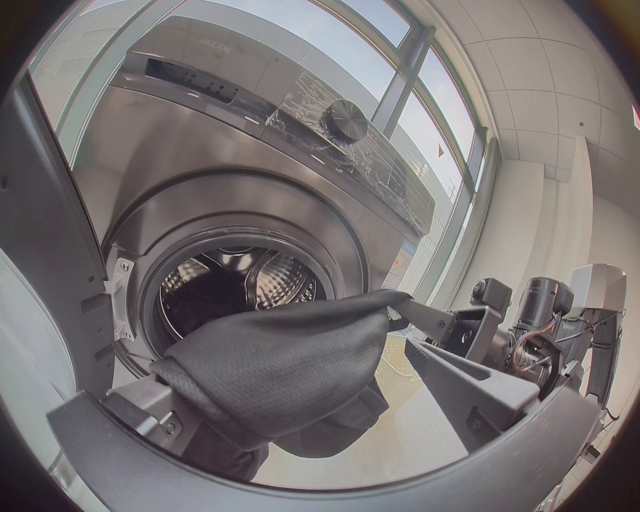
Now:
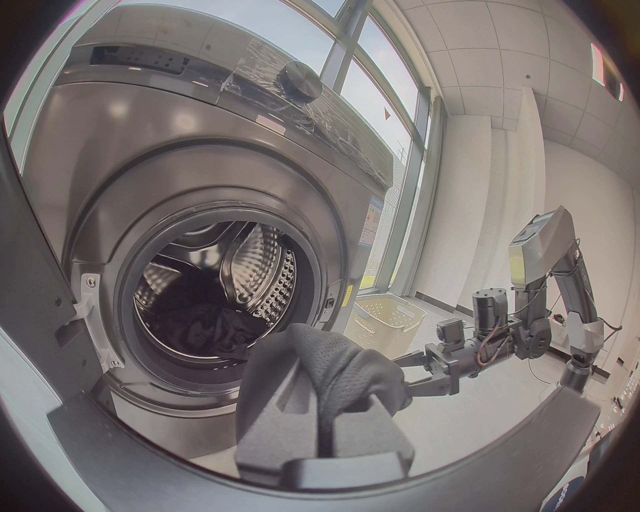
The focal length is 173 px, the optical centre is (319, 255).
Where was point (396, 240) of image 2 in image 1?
[429, 280]
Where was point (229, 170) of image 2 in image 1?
[265, 201]
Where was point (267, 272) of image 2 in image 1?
[291, 288]
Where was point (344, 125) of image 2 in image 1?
[386, 168]
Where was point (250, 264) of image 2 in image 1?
[277, 277]
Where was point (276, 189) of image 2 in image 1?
[307, 224]
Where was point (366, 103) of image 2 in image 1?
[421, 137]
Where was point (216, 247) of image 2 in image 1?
[248, 255]
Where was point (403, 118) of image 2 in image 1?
[457, 157]
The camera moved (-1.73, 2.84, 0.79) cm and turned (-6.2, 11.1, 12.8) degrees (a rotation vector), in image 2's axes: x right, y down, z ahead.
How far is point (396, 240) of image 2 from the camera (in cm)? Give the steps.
Same point in image 1: (429, 280)
Lens distortion: too large to triangulate
Depth ≈ 193.2 cm
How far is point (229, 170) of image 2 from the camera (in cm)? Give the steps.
Same point in image 1: (265, 201)
Lens distortion: too large to triangulate
Depth ≈ 16.7 cm
